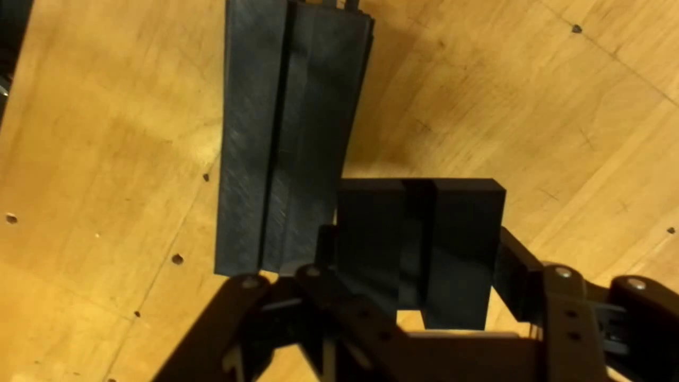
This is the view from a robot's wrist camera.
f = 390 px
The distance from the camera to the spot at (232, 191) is 8.3 inches.
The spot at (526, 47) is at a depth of 9.6 inches.
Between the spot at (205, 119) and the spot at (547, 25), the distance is 9.0 inches.
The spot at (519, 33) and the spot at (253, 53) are 6.5 inches apart.
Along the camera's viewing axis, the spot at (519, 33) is 9.5 inches out.
